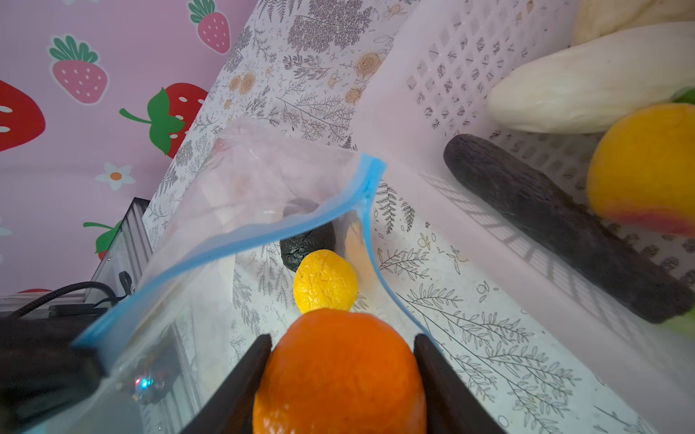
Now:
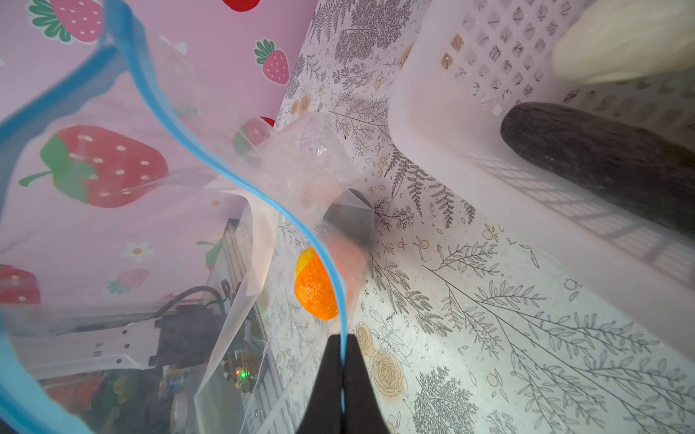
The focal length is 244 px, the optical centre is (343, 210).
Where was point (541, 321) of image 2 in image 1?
[457, 319]
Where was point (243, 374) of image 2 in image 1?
[145, 383]
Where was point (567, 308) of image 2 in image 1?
[477, 308]
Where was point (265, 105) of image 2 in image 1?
[198, 73]
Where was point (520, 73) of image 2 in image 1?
[463, 108]
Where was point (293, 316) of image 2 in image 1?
[215, 315]
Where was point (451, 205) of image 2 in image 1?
[393, 213]
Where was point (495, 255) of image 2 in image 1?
[426, 261]
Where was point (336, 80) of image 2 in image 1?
[287, 66]
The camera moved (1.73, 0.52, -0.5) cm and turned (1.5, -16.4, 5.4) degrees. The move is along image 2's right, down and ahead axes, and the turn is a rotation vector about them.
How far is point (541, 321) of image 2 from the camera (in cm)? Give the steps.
Match in image 1: (457, 319)
Lens distortion: small, but non-square pixels can throw off triangulation
Estimated depth ≈ 16.4 cm
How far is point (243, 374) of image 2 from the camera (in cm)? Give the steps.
Match in image 1: (145, 383)
Lens distortion: small, but non-square pixels can throw off triangulation
Estimated depth ≈ 44.9 cm
